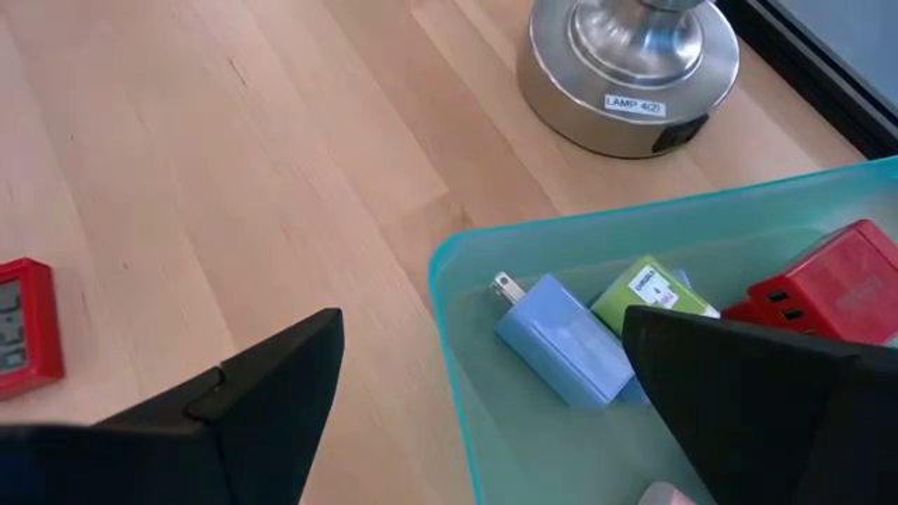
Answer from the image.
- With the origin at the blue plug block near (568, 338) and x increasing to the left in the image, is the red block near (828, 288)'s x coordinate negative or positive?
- Negative.
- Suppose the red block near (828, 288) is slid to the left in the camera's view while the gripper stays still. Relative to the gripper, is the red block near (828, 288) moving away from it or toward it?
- Toward it.
